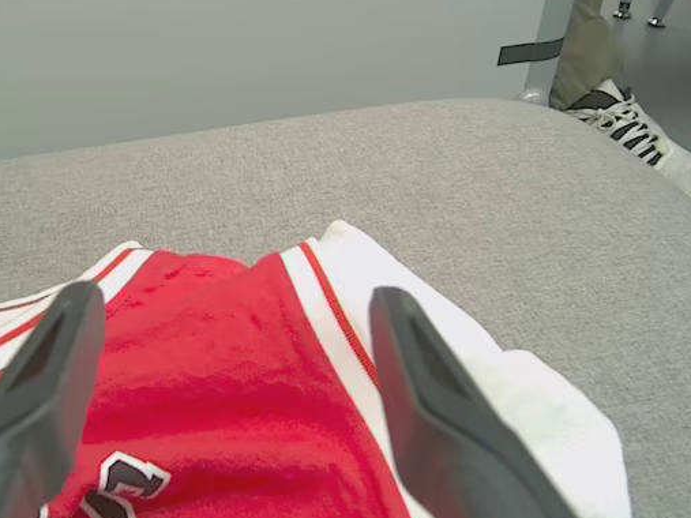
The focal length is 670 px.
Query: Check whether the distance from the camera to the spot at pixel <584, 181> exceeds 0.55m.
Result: no
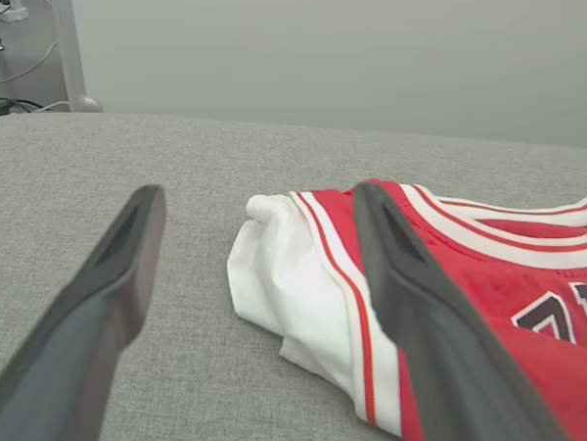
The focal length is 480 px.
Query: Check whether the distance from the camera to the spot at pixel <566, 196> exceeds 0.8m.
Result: no
